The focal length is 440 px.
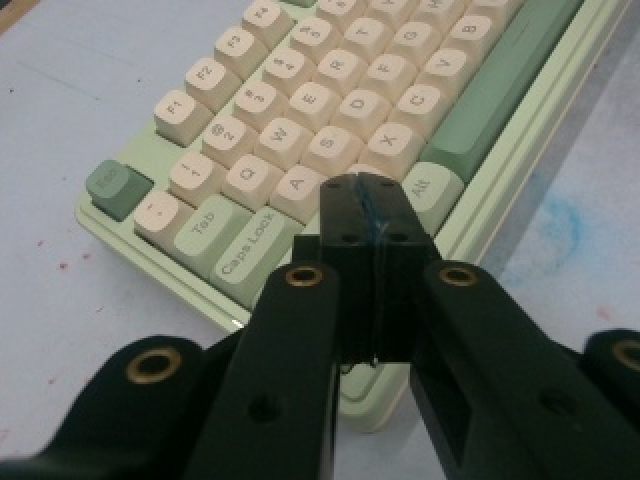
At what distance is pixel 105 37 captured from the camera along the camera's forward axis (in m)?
0.293

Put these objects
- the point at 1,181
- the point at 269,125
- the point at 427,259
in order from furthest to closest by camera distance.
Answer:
the point at 1,181
the point at 269,125
the point at 427,259

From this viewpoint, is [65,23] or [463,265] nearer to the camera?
[463,265]

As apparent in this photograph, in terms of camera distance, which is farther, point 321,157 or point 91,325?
point 91,325

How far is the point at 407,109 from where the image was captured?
148mm

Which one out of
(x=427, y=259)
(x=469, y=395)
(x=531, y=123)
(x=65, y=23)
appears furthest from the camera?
(x=65, y=23)

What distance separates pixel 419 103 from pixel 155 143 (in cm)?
10.6

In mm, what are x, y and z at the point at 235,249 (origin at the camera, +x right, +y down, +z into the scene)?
(-27, 3, 140)

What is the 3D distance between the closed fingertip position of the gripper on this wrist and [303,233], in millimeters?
35

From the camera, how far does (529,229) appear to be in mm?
146

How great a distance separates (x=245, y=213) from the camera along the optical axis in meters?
0.150

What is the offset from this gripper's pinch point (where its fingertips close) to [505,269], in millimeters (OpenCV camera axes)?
(53, 14, 35)

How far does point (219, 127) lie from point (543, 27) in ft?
0.401

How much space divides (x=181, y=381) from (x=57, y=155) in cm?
23.4

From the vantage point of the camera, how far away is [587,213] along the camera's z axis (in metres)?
0.143

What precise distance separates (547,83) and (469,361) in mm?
126

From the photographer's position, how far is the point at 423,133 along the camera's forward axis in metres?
0.145

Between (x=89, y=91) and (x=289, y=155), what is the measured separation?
182 millimetres

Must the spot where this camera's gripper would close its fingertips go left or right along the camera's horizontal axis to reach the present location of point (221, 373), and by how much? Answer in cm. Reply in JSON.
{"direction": "left", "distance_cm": 2.4}

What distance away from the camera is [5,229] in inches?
8.94

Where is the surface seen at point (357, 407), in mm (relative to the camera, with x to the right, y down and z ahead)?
(10, 45, 117)

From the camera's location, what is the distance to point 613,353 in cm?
6.1

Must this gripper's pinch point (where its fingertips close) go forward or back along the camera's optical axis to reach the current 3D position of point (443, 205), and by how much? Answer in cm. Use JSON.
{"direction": "forward", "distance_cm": 2.4}

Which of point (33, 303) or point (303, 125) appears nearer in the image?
point (303, 125)

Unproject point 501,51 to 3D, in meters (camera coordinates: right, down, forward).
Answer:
(0.064, -0.067, 0.151)

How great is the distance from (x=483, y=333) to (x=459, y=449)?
20 millimetres

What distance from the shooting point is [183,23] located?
0.897ft
